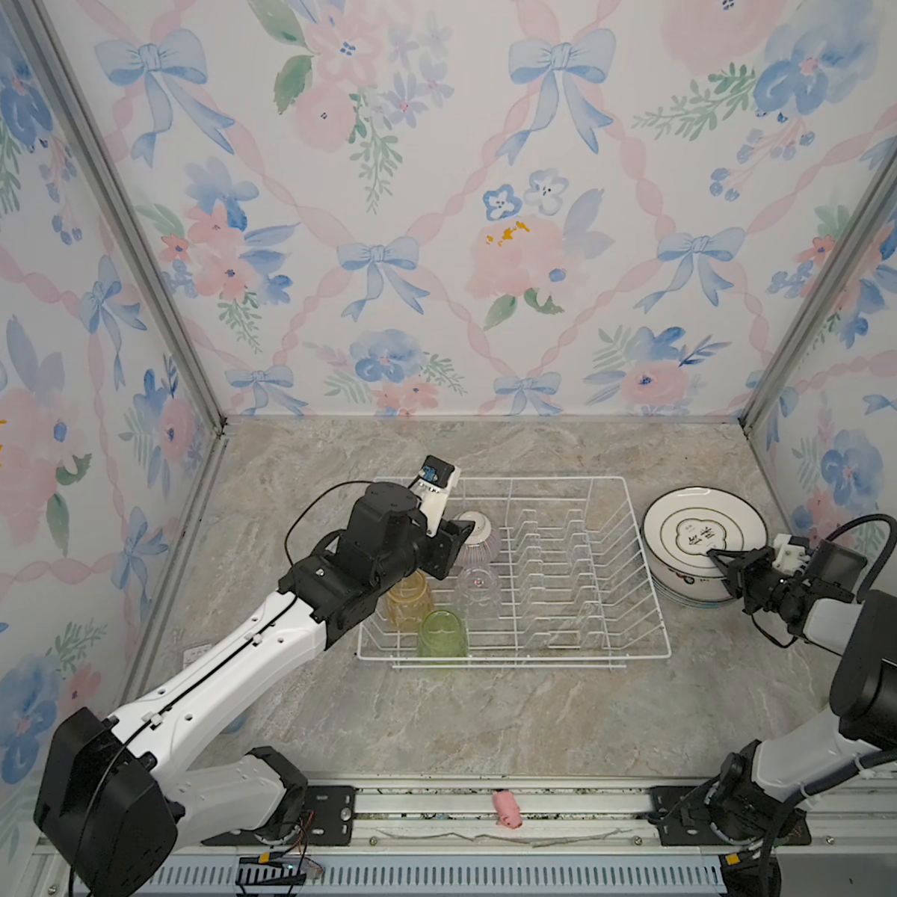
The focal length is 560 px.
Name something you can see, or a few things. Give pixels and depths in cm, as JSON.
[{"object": "clear glass cup", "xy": [478, 588], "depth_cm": 85.4}]
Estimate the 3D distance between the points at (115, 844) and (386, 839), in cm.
44.8
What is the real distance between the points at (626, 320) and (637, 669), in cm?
63.9
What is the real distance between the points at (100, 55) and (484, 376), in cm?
77.5
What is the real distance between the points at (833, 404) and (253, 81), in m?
1.086
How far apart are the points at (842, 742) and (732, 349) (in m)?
0.820
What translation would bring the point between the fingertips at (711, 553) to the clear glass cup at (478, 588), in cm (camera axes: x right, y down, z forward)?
-40.1, 4.1, -9.5
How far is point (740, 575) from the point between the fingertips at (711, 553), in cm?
10.3
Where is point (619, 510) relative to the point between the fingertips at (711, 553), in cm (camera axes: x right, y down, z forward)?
-14.9, -7.1, 2.5
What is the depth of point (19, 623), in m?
0.676
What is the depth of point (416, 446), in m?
1.182
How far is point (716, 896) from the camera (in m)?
0.701
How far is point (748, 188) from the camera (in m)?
0.888
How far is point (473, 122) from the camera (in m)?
0.823
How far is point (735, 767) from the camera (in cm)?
68.7
